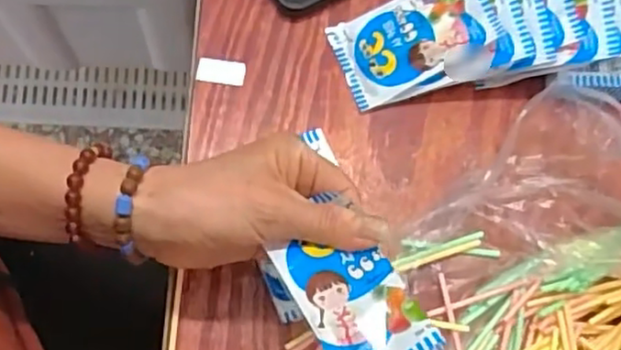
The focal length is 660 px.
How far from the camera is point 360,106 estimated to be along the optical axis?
45.3 centimetres

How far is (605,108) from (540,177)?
5.7 cm

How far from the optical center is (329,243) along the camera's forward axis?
328 mm

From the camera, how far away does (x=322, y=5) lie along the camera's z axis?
0.468 m

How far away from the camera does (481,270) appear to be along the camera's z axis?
16.55 inches

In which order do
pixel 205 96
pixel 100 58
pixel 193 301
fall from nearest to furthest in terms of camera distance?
pixel 193 301 < pixel 205 96 < pixel 100 58

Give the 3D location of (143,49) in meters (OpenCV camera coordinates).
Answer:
(-0.164, -0.123, 0.636)

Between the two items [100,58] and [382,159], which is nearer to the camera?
[382,159]

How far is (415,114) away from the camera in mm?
452

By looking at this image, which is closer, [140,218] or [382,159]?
[140,218]

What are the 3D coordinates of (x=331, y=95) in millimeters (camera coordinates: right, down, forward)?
(14, -55, 456)

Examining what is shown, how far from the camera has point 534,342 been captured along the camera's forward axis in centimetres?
40.6

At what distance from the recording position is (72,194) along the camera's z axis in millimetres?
318

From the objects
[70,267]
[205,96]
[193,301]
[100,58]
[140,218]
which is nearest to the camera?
[140,218]

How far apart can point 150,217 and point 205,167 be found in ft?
0.124

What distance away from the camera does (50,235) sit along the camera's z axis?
34.3 centimetres

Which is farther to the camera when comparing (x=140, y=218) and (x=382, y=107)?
(x=382, y=107)

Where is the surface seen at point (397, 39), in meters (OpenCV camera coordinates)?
(0.058, -0.091, 0.449)

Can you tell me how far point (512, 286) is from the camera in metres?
0.409

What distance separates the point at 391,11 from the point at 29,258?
31.8 cm

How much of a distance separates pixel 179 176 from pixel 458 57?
211 mm

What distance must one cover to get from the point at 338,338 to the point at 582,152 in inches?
8.55

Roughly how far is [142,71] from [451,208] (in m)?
0.387
